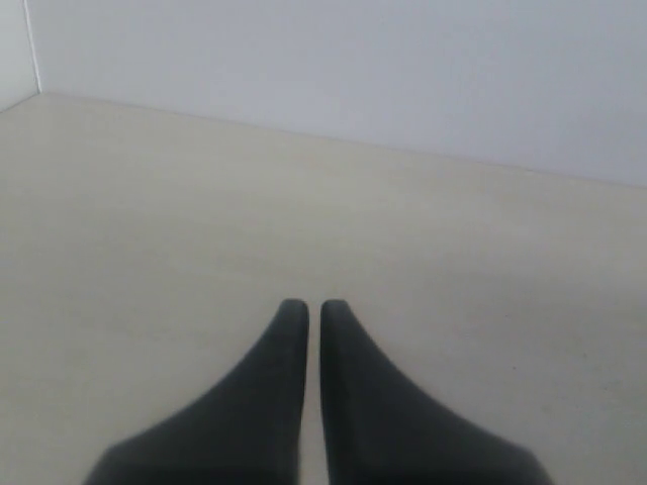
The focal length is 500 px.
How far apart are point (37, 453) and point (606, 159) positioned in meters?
0.65

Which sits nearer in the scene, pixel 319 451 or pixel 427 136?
pixel 319 451

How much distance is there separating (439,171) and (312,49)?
216 millimetres

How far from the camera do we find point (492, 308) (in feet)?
1.36

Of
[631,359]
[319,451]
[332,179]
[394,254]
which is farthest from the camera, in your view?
[332,179]

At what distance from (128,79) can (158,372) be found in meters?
0.48

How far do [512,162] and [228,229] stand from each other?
38.5 cm

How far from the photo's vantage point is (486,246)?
0.49m

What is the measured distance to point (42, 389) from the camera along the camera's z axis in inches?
12.07

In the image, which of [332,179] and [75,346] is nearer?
[75,346]

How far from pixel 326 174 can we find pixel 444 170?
15.6 centimetres

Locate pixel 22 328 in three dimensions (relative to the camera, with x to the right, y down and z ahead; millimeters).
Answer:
(-205, 75, 345)

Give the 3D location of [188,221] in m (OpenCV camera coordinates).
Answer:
(-0.127, 0.002, 0.474)

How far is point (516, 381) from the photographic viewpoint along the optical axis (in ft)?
1.15

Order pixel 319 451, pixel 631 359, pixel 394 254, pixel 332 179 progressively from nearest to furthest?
pixel 319 451, pixel 631 359, pixel 394 254, pixel 332 179

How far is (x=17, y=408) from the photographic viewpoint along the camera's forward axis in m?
0.29

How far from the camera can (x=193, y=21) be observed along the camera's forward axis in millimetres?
613

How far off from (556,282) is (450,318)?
4.90 inches

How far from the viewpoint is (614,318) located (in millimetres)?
419

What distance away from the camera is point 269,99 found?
0.65 metres

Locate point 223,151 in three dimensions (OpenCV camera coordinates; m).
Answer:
(-0.119, -0.084, 0.608)

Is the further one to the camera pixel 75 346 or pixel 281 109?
pixel 281 109

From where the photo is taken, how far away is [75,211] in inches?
18.45
